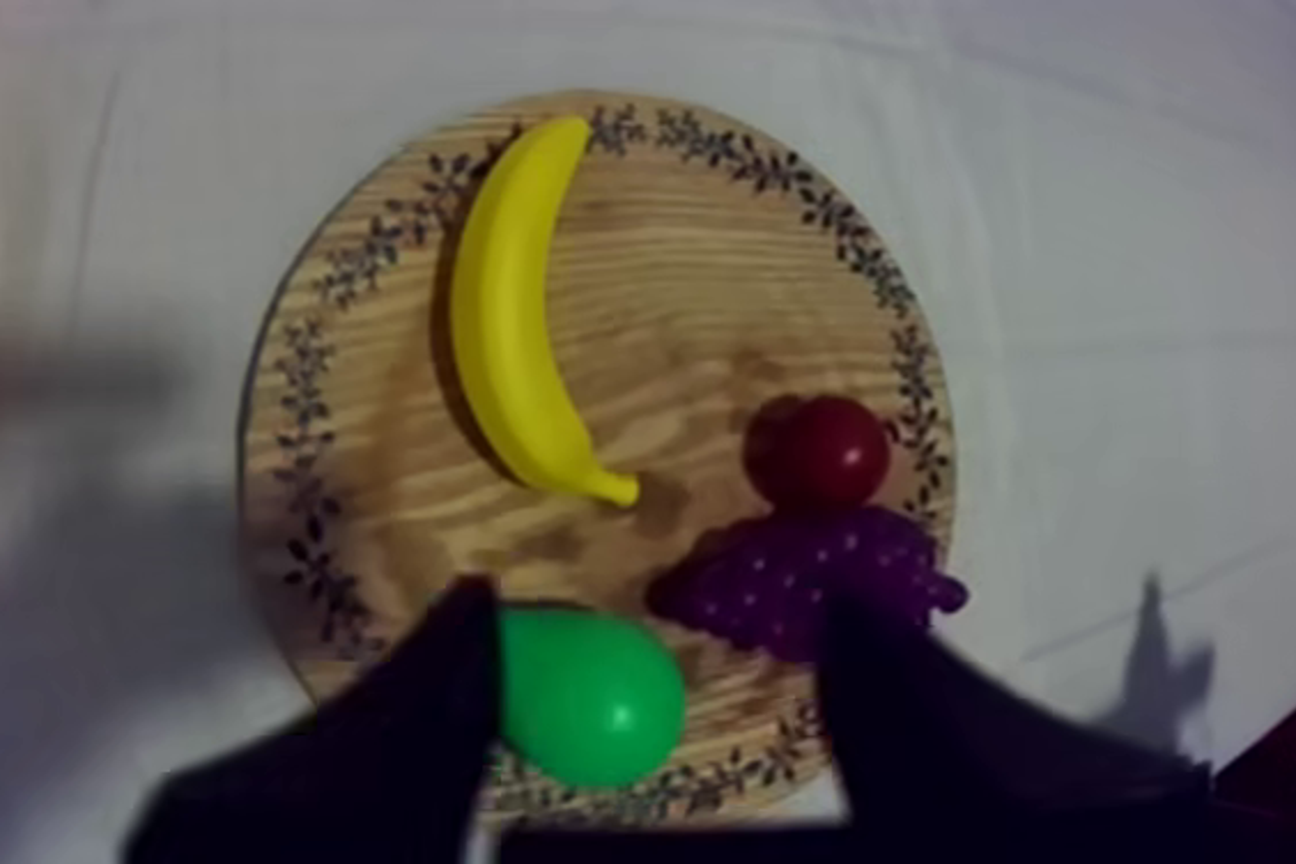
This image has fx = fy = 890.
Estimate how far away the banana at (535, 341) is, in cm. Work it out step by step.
Actual size ≈ 13.2 cm
Edges: (509, 148), (555, 489)
Apparent size = sqrt((555 - 509)^2 + (489 - 148)^2) = 344 px
Depth = focal length * actual size / apparent size = 890 * 13.2 / 344 = 34.2 cm
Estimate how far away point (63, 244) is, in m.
0.29
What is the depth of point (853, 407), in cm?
36.9
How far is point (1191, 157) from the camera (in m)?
0.59
